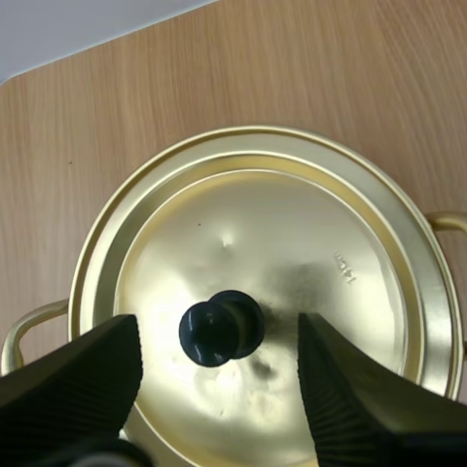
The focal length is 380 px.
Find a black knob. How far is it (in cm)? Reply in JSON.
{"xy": [221, 328], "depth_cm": 13.0}
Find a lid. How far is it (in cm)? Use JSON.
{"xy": [275, 214], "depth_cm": 16.3}
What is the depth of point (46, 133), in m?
0.295
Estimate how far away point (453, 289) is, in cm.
13.6
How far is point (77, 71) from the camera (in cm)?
29.1
